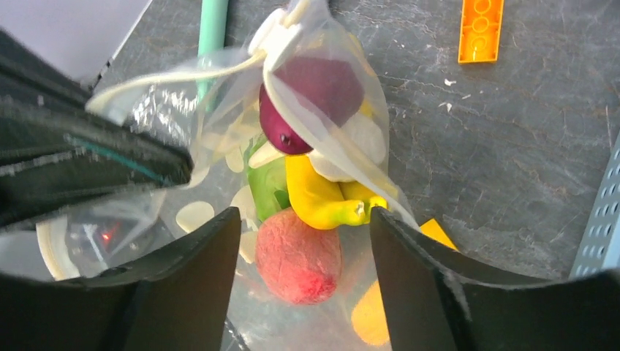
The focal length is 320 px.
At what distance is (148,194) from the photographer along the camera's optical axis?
0.141 meters

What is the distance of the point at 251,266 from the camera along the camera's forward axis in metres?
0.365

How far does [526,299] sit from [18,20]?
73.0 cm

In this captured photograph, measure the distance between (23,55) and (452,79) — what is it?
1.031 feet

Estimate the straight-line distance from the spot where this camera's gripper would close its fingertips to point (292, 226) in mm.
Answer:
73

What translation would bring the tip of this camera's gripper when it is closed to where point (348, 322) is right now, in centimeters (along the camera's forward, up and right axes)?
(15.9, -12.6, 4.1)

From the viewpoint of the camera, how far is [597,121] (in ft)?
0.829

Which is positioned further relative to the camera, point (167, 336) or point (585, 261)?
point (585, 261)

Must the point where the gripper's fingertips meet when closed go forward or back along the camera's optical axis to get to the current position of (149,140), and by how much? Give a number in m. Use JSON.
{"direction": "back", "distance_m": 0.029}

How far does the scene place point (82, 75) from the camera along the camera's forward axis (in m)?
0.617

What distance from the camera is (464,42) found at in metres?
0.289

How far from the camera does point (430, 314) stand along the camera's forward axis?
7.6cm

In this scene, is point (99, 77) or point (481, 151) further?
point (99, 77)

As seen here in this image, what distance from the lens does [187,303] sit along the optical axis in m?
0.083

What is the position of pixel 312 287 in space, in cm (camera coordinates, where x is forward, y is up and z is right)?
(21.4, -7.5, 0.3)

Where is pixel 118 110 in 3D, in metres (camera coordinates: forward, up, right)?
(0.116, 0.025, -0.070)

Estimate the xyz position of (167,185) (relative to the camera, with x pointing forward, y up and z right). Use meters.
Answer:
(0.127, -0.004, -0.057)

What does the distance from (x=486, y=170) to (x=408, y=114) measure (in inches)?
3.53

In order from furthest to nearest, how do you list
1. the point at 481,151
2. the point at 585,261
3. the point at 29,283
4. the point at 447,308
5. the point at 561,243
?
the point at 481,151 > the point at 561,243 > the point at 585,261 > the point at 447,308 > the point at 29,283

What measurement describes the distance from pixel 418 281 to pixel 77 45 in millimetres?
727

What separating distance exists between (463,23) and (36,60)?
0.311m

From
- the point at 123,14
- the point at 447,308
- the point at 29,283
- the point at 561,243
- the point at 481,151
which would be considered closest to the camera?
the point at 29,283

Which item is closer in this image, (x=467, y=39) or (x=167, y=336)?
(x=167, y=336)

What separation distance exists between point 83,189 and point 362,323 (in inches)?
9.28

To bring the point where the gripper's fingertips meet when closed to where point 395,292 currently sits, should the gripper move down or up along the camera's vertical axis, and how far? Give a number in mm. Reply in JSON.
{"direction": "down", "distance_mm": 22}

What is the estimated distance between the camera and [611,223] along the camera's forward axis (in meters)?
0.195

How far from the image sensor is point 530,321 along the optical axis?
0.047m
